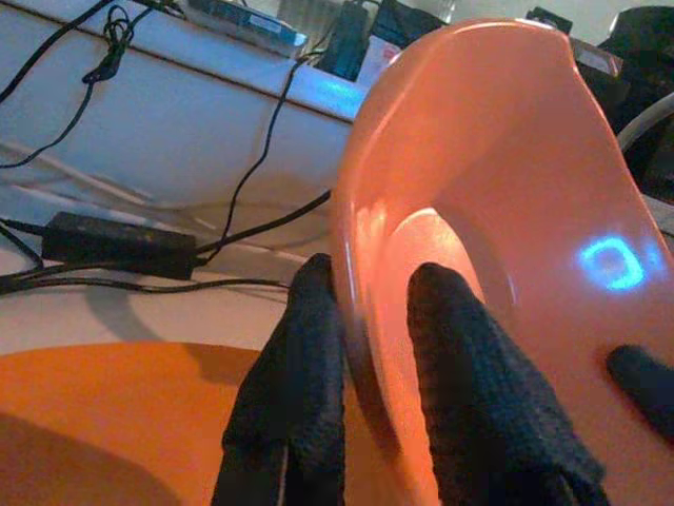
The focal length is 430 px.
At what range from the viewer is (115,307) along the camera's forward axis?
34.3 cm

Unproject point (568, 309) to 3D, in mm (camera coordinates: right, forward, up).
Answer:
(112, 210, -23)

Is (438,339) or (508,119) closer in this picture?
(438,339)

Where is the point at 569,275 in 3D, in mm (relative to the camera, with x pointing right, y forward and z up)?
(114, 212, -7)

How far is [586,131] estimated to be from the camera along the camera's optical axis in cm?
19.5

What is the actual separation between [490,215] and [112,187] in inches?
14.75

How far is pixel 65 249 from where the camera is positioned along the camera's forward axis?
375mm

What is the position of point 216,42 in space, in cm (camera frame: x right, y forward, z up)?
(-11.3, 38.6, 20.1)

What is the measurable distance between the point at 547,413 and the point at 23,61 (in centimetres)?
47.8

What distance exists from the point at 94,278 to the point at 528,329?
1.109ft

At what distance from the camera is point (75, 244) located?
14.84 inches

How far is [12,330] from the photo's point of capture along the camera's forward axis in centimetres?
28.0

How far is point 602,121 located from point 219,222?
359 millimetres

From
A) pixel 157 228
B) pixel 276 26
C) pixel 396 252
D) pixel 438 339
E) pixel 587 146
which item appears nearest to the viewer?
pixel 438 339

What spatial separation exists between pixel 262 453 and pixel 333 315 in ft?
0.08

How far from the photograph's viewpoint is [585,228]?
21.1 centimetres

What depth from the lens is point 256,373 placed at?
0.07 meters

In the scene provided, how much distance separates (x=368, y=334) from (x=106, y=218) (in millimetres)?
424

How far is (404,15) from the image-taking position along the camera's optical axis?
0.47 m

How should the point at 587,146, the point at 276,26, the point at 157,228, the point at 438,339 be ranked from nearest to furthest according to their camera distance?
1. the point at 438,339
2. the point at 587,146
3. the point at 276,26
4. the point at 157,228

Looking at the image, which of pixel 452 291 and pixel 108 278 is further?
pixel 108 278

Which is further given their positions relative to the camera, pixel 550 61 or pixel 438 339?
pixel 550 61

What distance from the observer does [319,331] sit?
0.07m
